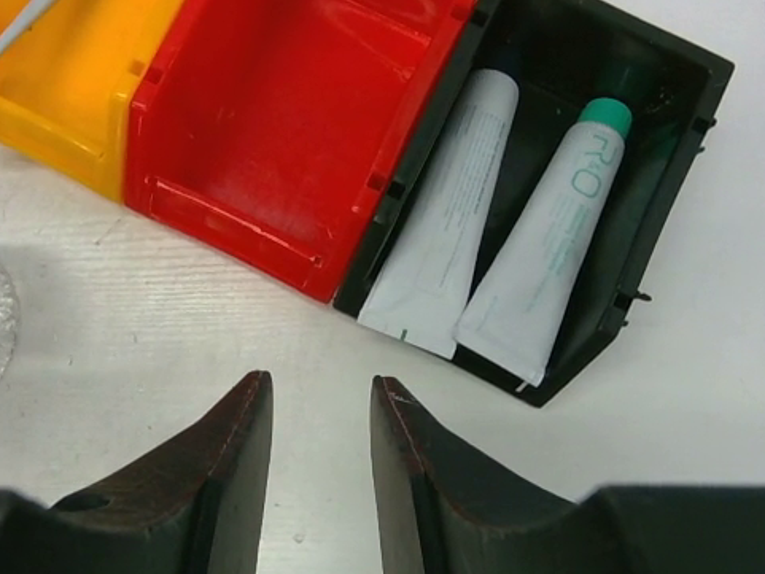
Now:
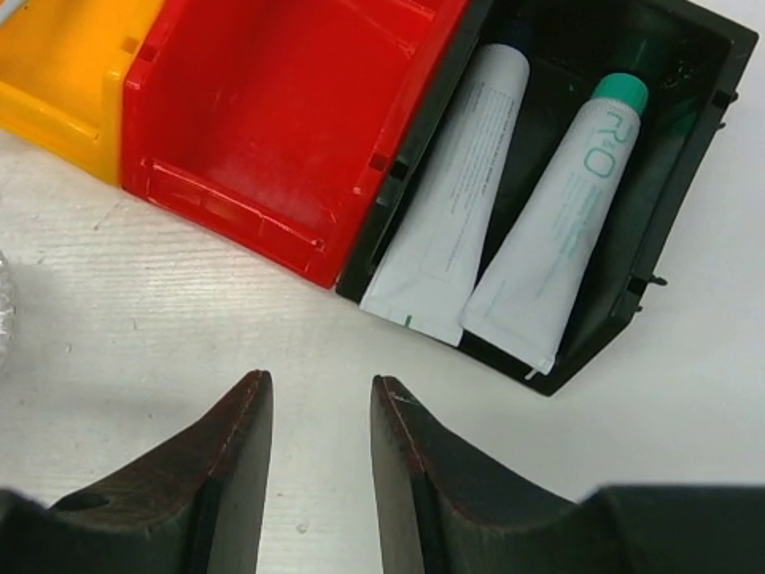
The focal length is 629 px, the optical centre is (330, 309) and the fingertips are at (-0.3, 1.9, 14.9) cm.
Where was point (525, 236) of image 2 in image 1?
[516, 253]
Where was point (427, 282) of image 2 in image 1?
[422, 298]
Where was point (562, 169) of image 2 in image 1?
[550, 189]
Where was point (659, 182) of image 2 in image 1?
[642, 202]
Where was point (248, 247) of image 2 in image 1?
[248, 262]
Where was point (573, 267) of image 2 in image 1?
[561, 284]
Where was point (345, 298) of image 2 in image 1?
[343, 312]
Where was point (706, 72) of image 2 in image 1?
[686, 98]
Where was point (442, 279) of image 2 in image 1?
[437, 294]
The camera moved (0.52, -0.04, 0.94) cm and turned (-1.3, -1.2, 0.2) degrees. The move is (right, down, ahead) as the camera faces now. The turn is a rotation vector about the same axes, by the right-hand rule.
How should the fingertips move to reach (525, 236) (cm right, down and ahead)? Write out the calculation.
Match in image 1: (516, 253)
Lens distortion: small
With the camera's turn undone = (516, 253) rotated by (1.3, 1.2, -0.2) degrees = (531, 237)
Shift in x = 531 − 525 = 6 px, too small to triangulate
Estimated depth ≈ 30.0 cm
Right of the camera = (x − centre x) × depth ÷ focal length = (525 − 330) × 30.0 ÷ 629 = 9.3 cm
Down from the camera = (y − centre y) × depth ÷ focal length = (236 − 309) × 30.0 ÷ 629 = -3.5 cm
From the fingertips = (right, down, depth) − fingertips = (9.3, -3.5, 30.0) − (-0.3, 1.9, 14.9) = (9.6, -5.4, 15.1) cm
Between the fingers? no
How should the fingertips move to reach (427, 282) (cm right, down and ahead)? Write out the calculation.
Match in image 1: (422, 298)
Lens distortion: small
With the camera's turn undone = (422, 298) rotated by (1.3, 1.2, -0.2) degrees = (436, 283)
Shift in x = 436 − 427 = 9 px, too small to triangulate
Estimated depth ≈ 29.4 cm
Right of the camera = (x − centre x) × depth ÷ focal length = (427 − 330) × 29.4 ÷ 629 = 4.5 cm
Down from the camera = (y − centre y) × depth ÷ focal length = (282 − 309) × 29.4 ÷ 629 = -1.3 cm
From the fingertips = (right, down, depth) − fingertips = (4.5, -1.3, 29.4) − (-0.3, 1.9, 14.9) = (4.8, -3.2, 14.5) cm
Between the fingers? no
